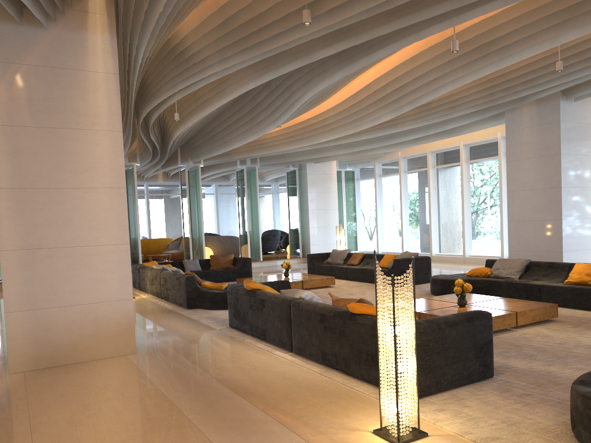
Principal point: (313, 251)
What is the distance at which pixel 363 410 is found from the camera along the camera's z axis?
12.3 feet

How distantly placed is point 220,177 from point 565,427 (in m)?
21.9

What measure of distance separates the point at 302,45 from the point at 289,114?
3.33m

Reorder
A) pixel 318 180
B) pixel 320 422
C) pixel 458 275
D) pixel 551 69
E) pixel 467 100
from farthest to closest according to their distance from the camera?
pixel 318 180 > pixel 467 100 > pixel 458 275 > pixel 551 69 > pixel 320 422

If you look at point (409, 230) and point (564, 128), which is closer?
point (564, 128)

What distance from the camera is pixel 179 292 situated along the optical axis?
8.98 m

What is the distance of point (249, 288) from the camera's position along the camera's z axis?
20.8 ft

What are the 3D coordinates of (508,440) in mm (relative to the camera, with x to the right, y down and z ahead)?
(1183, 1153, 3106)

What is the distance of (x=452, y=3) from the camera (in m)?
5.21

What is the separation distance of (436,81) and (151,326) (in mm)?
6045

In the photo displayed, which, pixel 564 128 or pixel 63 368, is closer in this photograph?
pixel 63 368

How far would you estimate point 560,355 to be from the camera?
193 inches

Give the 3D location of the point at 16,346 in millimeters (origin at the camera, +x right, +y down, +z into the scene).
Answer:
(-3020, 971, 5208)

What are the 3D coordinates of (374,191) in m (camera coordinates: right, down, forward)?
(2.27, -2.20, 19.04)

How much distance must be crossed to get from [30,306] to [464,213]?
12.4 metres

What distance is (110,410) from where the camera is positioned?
13.1 ft

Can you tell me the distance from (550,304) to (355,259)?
21.2 ft

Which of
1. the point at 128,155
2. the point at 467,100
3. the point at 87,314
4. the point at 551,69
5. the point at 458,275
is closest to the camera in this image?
the point at 87,314

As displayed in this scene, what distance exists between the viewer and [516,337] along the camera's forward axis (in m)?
5.73

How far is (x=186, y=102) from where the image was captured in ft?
32.4

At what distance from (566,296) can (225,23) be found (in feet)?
19.3

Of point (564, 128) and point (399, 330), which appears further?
point (564, 128)

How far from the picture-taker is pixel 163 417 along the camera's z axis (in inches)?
149
